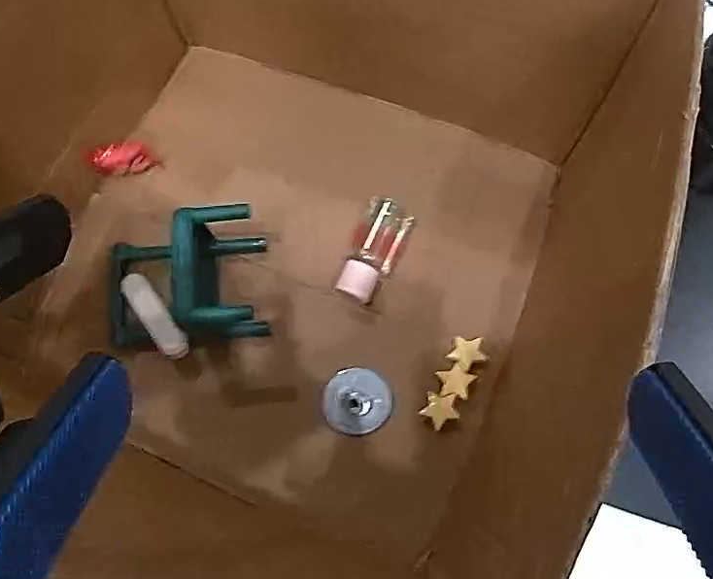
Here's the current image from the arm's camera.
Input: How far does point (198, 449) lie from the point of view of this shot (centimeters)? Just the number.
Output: 32.9
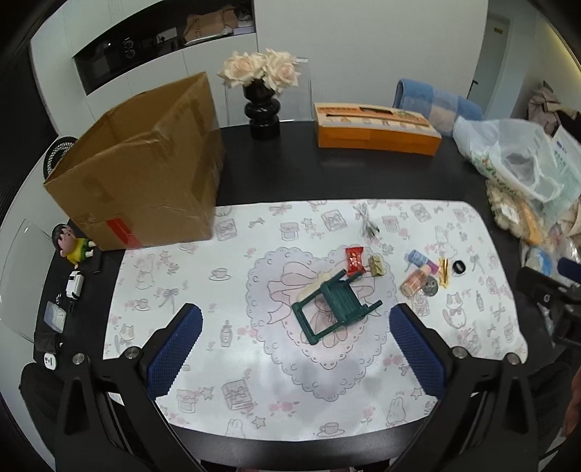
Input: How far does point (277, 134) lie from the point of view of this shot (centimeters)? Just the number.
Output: 53.1
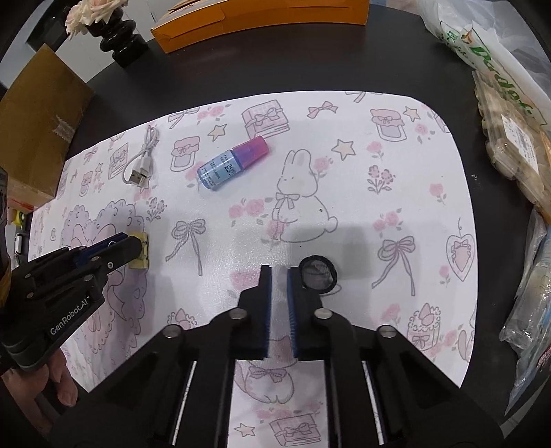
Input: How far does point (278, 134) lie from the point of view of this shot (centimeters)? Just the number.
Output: 16.8
